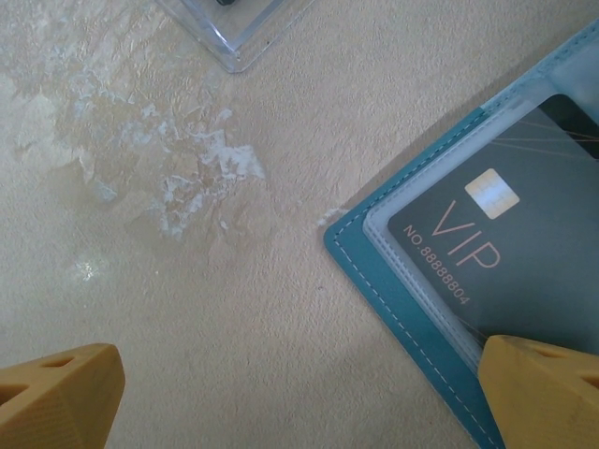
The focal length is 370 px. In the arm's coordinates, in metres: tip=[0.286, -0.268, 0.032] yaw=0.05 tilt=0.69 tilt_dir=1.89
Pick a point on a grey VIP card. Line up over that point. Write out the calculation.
Grey VIP card: at (468, 253)
Going straight down, the gripper lands at: (311, 346)
Error right in the picture ≈ 0.045 m
Error up in the picture ≈ 0.027 m
Picture right, in the arm's axes = (cos(yaw), sin(yaw)) = (cos(0.05), sin(0.05)) = (0.999, 0.050)
Picture up, in the arm's axes = (-sin(yaw), cos(yaw)) = (-0.050, 0.999)
Move = error right × picture right + error up × picture up = 0.045 × (0.999, 0.050) + 0.027 × (-0.050, 0.999) = (0.044, 0.029) m
New position = tip + move = (0.286, -0.268) + (0.044, 0.029) = (0.330, -0.239) m
Distance to move = √(0.044² + 0.029²) = 0.053 m
Already lined up (within 0.02 m)? 0.053 ≥ 0.02, so no
